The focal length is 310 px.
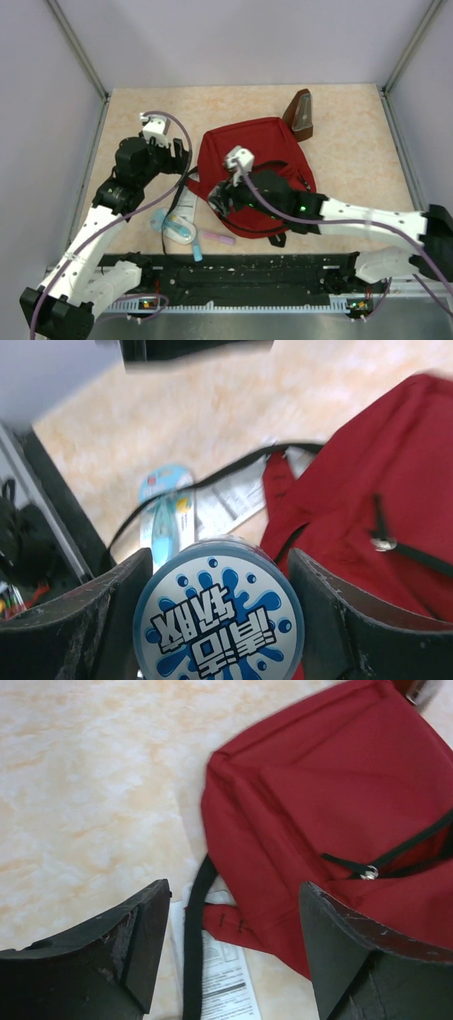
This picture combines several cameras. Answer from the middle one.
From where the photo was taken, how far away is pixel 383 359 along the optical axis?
442 mm

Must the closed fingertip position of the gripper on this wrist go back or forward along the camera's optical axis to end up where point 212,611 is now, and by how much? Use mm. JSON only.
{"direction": "back", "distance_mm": 41}

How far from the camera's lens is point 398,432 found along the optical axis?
296mm

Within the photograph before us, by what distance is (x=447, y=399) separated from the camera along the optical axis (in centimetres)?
31.0

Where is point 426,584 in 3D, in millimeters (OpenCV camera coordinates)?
(159, 59, 238)

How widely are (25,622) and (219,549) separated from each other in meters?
0.065

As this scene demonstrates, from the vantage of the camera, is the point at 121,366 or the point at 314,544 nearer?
the point at 314,544

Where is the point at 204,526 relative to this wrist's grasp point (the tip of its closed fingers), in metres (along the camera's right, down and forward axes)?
(-0.026, 0.000, 0.240)

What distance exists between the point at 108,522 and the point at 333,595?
1.276ft

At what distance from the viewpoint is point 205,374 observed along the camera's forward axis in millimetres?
498

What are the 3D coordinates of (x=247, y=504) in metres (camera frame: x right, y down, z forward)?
(0.027, -0.007, 0.389)

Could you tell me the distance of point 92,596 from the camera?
87 mm

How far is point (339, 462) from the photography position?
1.094 ft

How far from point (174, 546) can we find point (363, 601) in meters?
0.306

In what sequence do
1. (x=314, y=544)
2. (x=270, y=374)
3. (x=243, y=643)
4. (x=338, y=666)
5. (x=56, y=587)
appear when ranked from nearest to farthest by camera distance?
1. (x=338, y=666)
2. (x=243, y=643)
3. (x=314, y=544)
4. (x=56, y=587)
5. (x=270, y=374)

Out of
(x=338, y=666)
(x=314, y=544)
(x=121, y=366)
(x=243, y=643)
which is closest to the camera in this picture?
(x=338, y=666)

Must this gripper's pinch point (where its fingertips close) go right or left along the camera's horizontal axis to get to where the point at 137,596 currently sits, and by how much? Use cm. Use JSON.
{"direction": "left", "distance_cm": 3.1}

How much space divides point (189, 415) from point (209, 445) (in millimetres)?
69

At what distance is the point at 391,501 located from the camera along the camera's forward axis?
259mm

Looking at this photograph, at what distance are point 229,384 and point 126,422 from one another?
173mm

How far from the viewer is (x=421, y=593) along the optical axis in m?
0.242

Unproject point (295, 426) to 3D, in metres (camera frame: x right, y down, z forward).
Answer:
(0.096, -0.117, 0.426)

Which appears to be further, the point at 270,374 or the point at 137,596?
the point at 270,374

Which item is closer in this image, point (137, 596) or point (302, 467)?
point (137, 596)

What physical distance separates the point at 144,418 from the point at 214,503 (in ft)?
0.654

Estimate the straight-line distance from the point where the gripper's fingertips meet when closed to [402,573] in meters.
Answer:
0.178

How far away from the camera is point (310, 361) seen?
0.466 meters
